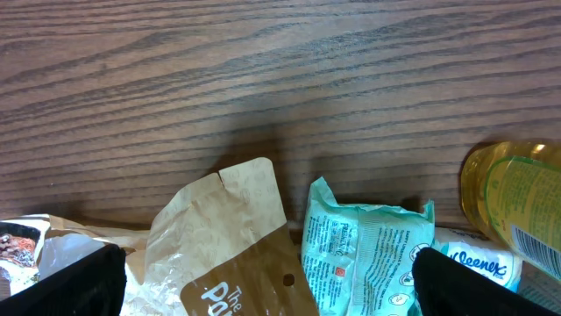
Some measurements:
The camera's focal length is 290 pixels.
Q1. Are the gripper fingertips closer than 0.3 metres to the yellow bottle seen at (517, 197)?
(a) No (b) Yes
A1. b

Q2. In which lateral direction, left or right, does the brown bag seen at (237, 246) sit relative to the gripper?
(a) right (b) left
A2. b

Q3. What is the lateral distance, with direction, from the gripper tips to the teal packet seen at (368, 250)?
(a) left 0.050 metres (b) right 0.050 metres
A3. b

